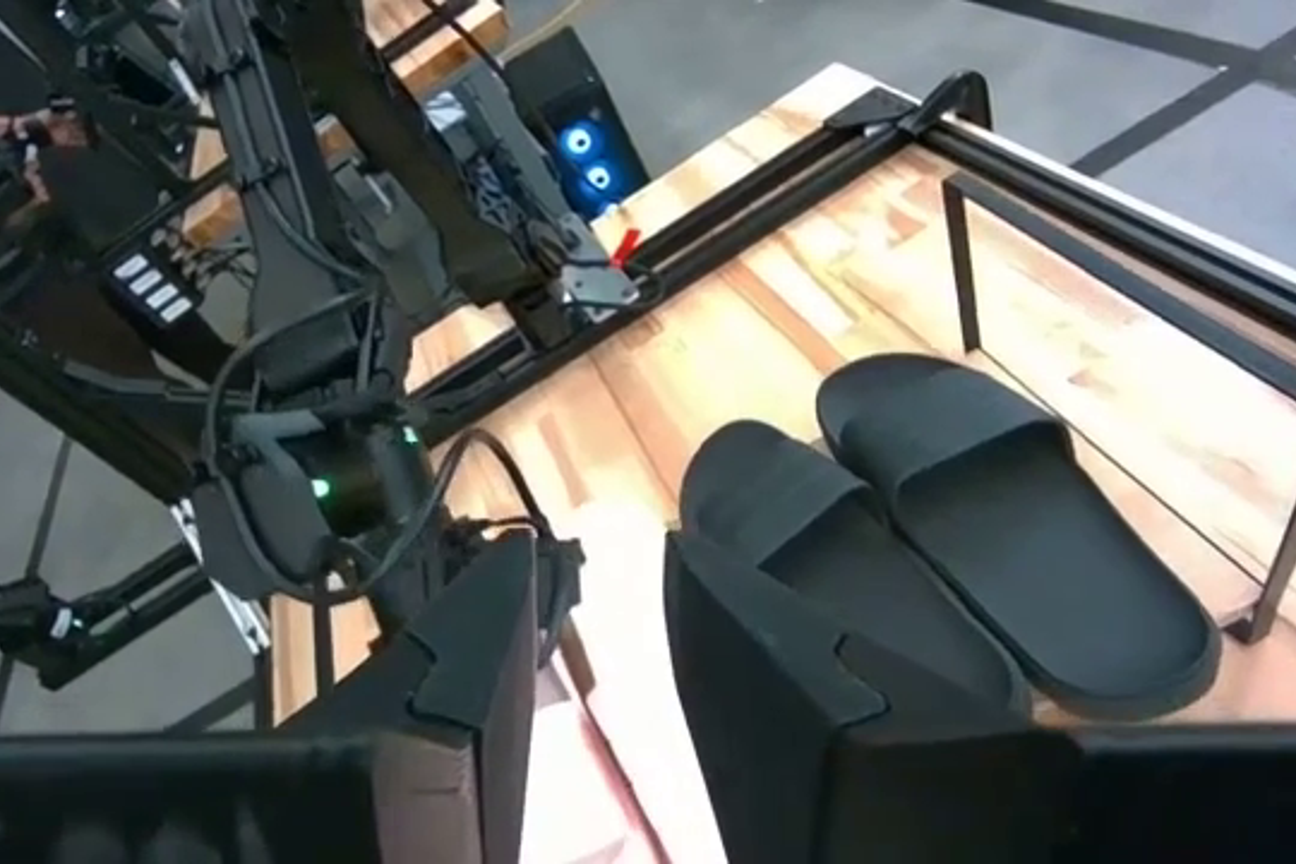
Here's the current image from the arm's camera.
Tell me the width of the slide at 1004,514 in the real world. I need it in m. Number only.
0.088
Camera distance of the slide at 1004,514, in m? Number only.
0.384
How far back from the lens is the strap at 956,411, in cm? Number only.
40.1
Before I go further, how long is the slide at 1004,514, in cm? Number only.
23.3
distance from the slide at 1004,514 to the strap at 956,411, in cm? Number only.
5.6
